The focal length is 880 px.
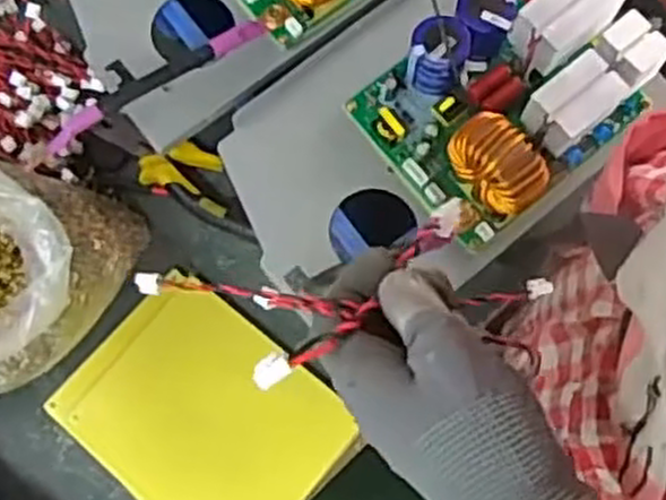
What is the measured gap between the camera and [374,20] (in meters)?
0.561

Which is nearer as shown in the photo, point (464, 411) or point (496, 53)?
point (464, 411)

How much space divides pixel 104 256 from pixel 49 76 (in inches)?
5.94

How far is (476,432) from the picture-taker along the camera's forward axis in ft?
0.984

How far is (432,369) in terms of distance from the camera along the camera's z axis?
31.6cm

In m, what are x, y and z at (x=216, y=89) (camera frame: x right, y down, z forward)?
(-0.072, -0.100, 0.550)

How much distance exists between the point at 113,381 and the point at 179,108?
0.623 feet

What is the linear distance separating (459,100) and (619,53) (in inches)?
3.79

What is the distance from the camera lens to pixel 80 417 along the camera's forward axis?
1.923 feet

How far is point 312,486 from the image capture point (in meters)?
0.577

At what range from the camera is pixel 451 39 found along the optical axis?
1.669ft

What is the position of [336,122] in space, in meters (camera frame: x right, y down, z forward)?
(0.002, -0.079, 0.546)

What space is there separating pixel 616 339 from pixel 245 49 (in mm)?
290

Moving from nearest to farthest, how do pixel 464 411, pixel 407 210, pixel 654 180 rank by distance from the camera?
1. pixel 464 411
2. pixel 654 180
3. pixel 407 210

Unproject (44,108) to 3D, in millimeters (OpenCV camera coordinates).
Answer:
(-198, -98, 609)

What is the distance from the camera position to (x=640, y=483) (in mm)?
321

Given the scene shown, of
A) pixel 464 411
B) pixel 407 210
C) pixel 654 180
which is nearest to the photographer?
pixel 464 411

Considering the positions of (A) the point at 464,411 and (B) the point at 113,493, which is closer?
(A) the point at 464,411

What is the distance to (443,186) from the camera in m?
0.532

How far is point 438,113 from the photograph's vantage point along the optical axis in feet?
1.741

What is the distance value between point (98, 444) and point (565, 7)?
1.303 feet

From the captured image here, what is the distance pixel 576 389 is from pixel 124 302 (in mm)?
303
